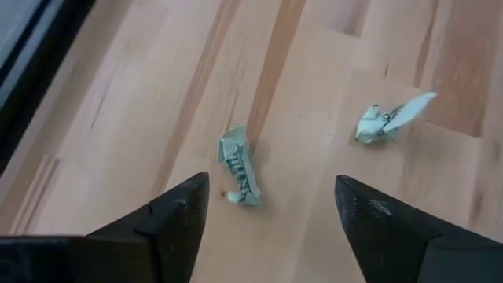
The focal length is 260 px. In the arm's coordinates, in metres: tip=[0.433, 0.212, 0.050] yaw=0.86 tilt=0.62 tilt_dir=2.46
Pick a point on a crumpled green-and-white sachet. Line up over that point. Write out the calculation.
Crumpled green-and-white sachet: pixel (239, 167)
Going straight down, the gripper lands at: (272, 196)
Gap right in the image ~ -0.019 m
Gap up in the image ~ 0.015 m
Image right, in the arm's axes = (cos(yaw), sin(yaw)) = (cos(0.86), sin(0.86)) = (0.652, 0.758)
Image up, in the arm's axes = (-sin(yaw), cos(yaw)) = (-0.758, 0.652)
Move = gap right * image right + gap up * image up = -0.019 * (0.652, 0.758) + 0.015 * (-0.758, 0.652) = (-0.024, -0.005) m
Target = tip + move = (0.433, 0.212) + (-0.024, -0.005) = (0.409, 0.207) m
Length of the move = sqrt((-0.024)**2 + (-0.005)**2) = 0.025 m
Lined up before the move (within 0.02 m)? 0.025 >= 0.02, so no
